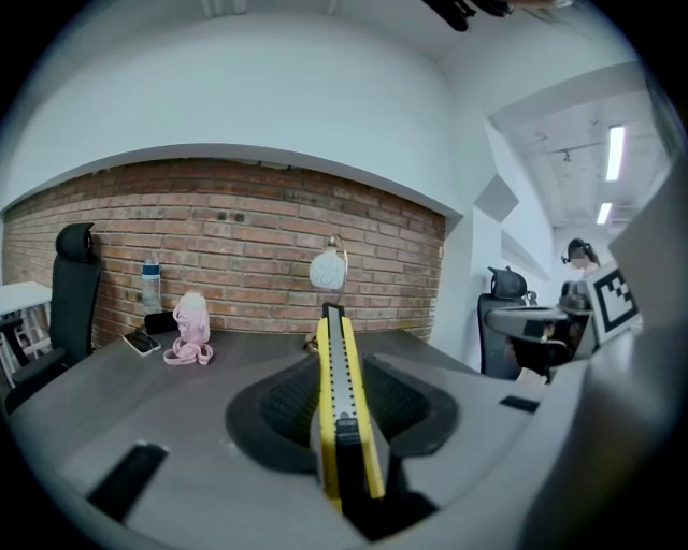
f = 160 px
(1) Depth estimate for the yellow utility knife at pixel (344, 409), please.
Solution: 3.4 in
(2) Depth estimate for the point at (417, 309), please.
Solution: 33.4 in
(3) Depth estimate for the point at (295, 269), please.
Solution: 24.3 in
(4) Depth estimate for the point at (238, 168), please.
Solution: 19.8 in
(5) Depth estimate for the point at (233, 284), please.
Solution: 21.4 in
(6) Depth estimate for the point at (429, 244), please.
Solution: 33.0 in
